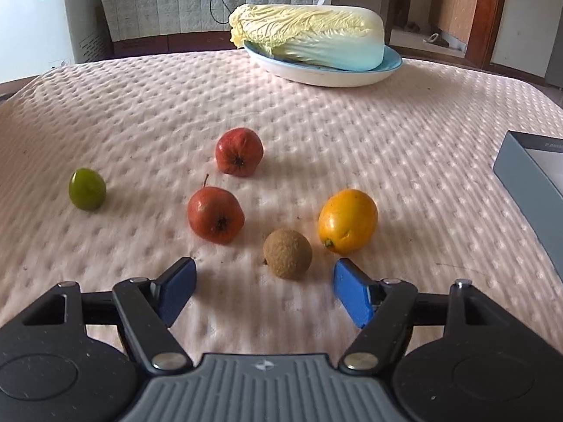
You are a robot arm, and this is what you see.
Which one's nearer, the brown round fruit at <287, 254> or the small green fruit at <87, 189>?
It looks like the brown round fruit is nearer.
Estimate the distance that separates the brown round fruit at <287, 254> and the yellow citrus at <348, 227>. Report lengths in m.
Looks like 0.036 m.
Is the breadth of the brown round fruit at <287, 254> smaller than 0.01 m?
no
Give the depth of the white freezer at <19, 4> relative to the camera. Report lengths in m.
I'd say 1.073 m.
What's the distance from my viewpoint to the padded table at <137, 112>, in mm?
Somewhere near 298 mm.
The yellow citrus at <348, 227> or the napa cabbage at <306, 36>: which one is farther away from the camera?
That's the napa cabbage.
